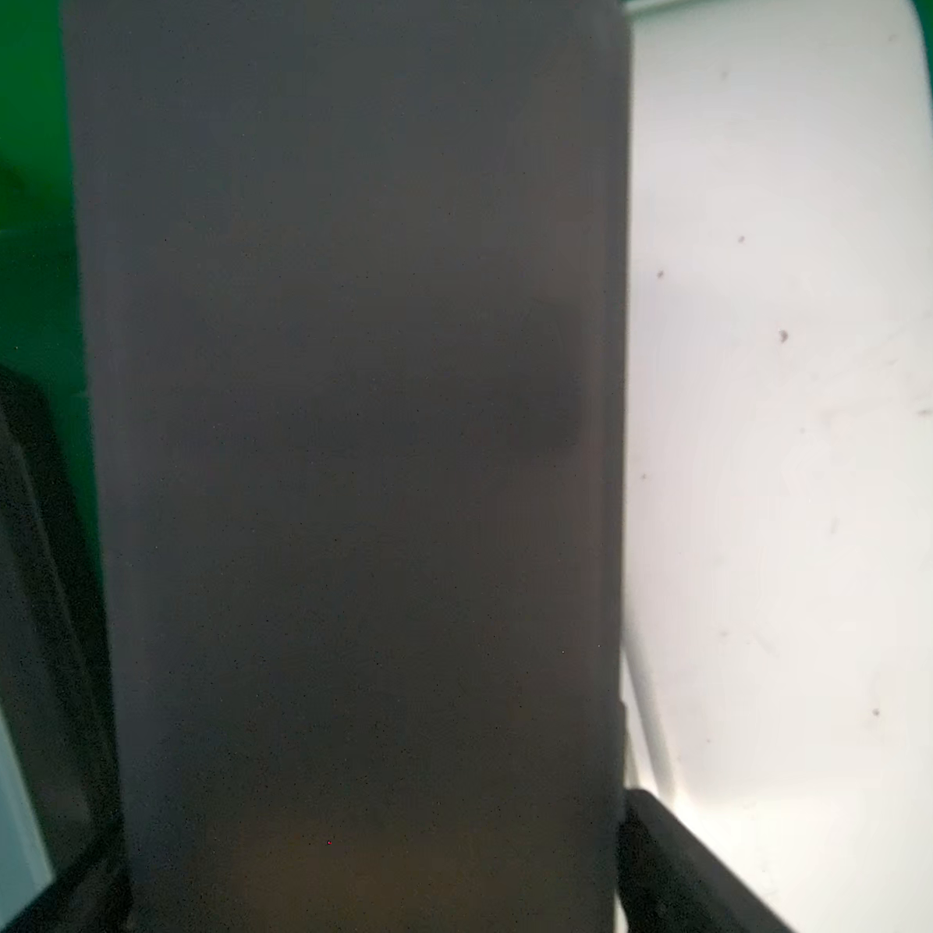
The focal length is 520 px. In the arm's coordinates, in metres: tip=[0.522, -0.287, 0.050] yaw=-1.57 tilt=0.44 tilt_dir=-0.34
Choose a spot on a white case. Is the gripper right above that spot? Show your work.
White case: at (794, 404)
Going straight down, the gripper lands at: (390, 736)
Offset right in the image ≈ 0.083 m
Offset up in the image ≈ 0.064 m
Image right, in the arm's axes = (cos(yaw), sin(yaw)) = (cos(-1.57), sin(-1.57)) = (0.001, -1.000)
Image up, in the arm's axes = (-sin(yaw), cos(yaw)) = (1.000, 0.001)
Move = offset right × image right + offset up × image up = 0.083 × (0.001, -1.000) + 0.064 × (1.000, 0.001) = (0.064, -0.083) m
New position = tip + move = (0.522, -0.287) + (0.064, -0.083) = (0.586, -0.370) m
Length of the move = √(0.064² + (-0.083)²) = 0.105 m
Lined up (within 0.02 m)? 0.105 ≥ 0.02, so no
